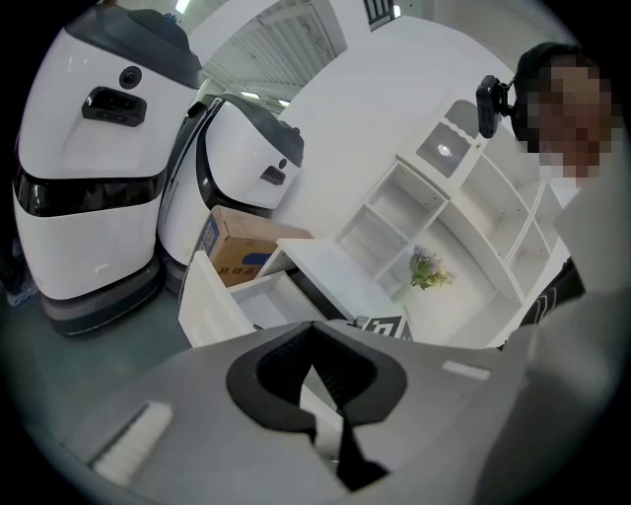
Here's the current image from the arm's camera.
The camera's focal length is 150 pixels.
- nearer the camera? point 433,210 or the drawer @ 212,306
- The drawer @ 212,306.
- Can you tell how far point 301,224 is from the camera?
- The camera is 101.5 cm from point 301,224.
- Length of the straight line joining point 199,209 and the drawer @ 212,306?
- Somewhere around 54.9 cm.
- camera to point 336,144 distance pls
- 89.2 cm, roughly.
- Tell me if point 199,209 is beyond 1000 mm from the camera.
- no
